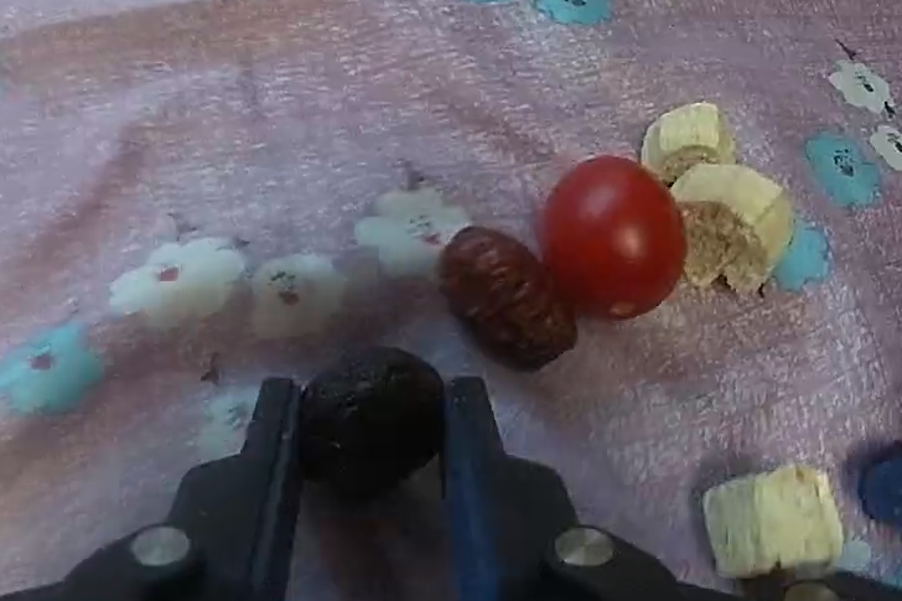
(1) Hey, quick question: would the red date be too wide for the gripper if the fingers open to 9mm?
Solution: Yes
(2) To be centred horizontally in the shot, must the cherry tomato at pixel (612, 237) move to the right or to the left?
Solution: Left
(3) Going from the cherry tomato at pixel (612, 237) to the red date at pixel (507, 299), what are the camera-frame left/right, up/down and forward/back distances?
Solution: 20mm left, 11mm down, 0mm back
